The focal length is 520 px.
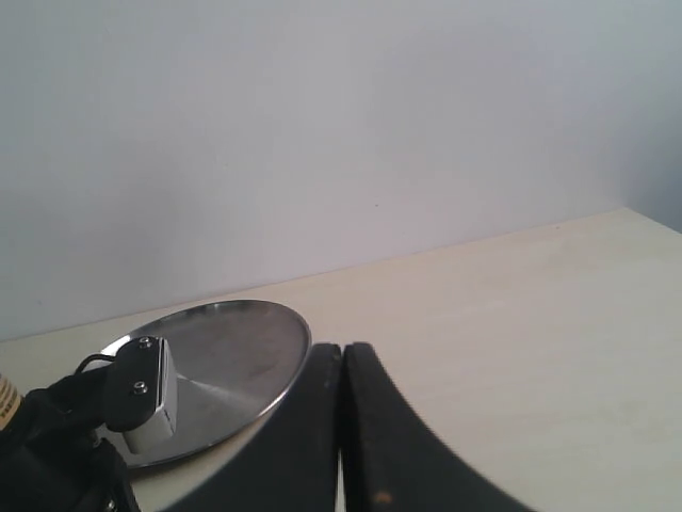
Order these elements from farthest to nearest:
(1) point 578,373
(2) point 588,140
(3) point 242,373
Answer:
1. (2) point 588,140
2. (3) point 242,373
3. (1) point 578,373

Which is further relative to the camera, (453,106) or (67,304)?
(67,304)

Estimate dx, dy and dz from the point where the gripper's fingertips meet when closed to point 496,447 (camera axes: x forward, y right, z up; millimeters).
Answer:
(265, 112, -121)

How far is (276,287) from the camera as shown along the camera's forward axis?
70.3 cm

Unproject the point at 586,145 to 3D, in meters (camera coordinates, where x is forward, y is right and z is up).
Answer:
(0.677, 0.316, 0.114)

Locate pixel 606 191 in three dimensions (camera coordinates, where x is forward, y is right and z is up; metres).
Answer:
(0.708, 0.358, 0.058)

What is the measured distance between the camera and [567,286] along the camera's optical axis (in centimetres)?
56.8

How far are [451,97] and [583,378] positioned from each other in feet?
1.154

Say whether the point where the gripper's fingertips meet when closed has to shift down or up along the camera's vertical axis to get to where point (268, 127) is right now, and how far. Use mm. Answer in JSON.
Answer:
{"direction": "up", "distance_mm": 162}

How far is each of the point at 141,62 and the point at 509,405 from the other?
0.510 metres

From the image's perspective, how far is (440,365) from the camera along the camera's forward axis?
0.484m

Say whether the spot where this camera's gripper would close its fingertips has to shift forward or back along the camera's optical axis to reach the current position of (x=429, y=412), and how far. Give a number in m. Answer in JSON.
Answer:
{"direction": "forward", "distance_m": 0.311}

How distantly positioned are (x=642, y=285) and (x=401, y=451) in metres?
0.559

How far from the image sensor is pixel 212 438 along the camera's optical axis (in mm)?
439

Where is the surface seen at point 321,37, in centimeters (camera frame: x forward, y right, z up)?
(59.2, -2.0, 22.1)

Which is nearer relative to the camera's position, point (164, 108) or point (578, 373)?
point (578, 373)

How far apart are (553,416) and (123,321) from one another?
21.11 inches

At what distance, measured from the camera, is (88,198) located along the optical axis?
646mm

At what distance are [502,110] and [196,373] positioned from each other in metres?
0.467

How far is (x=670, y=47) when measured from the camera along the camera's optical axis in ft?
2.081

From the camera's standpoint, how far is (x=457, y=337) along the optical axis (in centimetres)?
51.9

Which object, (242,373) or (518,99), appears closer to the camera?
(242,373)

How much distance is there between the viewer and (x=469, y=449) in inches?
15.28

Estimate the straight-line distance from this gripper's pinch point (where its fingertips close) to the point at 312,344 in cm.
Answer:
42.6

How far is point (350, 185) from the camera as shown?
66.9 centimetres

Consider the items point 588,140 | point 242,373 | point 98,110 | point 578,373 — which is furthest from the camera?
point 588,140

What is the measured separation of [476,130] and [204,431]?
46.0 cm
